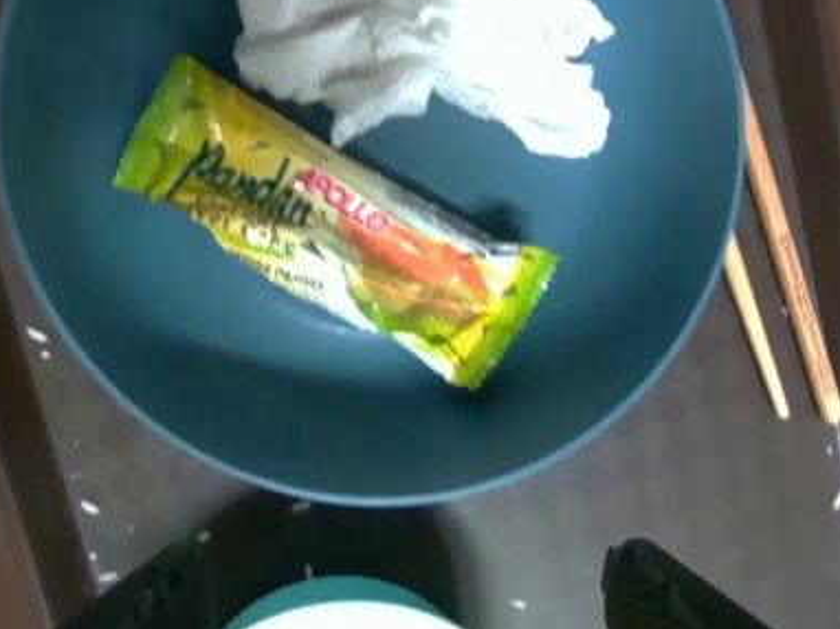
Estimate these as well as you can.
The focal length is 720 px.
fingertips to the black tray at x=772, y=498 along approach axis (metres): 0.140
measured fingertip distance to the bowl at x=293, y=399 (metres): 0.131
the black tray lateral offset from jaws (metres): 0.139 to the right
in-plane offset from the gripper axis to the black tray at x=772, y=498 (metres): 0.139 to the right / 0.102 down
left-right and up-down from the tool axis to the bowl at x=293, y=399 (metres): 0.033 to the left / 0.045 down
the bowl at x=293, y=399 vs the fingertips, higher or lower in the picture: higher
